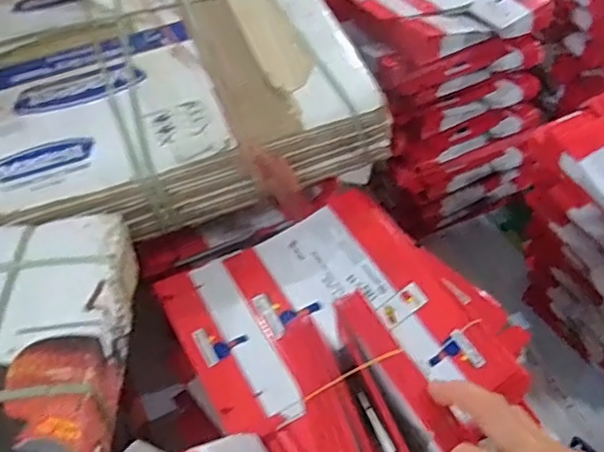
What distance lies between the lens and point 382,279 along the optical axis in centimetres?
74.5

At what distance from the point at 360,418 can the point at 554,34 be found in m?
1.242

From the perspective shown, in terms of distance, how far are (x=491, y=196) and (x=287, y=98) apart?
0.615 metres

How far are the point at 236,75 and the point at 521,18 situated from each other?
52.8cm

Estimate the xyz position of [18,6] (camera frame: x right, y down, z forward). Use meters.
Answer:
(-0.418, -0.331, 0.991)

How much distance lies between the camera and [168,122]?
79.4cm

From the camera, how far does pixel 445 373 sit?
0.656m

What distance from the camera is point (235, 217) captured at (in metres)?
0.926

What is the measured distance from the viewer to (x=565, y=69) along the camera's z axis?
4.493 ft

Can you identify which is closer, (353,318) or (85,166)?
(353,318)

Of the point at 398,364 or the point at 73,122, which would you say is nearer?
the point at 398,364

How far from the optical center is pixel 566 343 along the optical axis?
111.1 cm

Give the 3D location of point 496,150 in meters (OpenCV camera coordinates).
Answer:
(0.410, -0.161, 1.223)

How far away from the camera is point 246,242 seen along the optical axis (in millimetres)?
938

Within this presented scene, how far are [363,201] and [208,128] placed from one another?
22.4 cm

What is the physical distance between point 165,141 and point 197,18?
0.787 ft

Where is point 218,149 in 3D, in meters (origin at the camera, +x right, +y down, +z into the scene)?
(-0.100, -0.095, 0.770)

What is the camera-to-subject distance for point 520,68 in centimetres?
110.8

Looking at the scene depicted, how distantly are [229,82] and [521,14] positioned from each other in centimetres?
54.6

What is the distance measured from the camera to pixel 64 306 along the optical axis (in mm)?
637

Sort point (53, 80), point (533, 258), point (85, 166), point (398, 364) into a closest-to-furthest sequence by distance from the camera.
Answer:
1. point (398, 364)
2. point (85, 166)
3. point (53, 80)
4. point (533, 258)

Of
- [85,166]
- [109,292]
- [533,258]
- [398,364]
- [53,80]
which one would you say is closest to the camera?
[398,364]

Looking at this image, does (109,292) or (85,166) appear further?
(85,166)
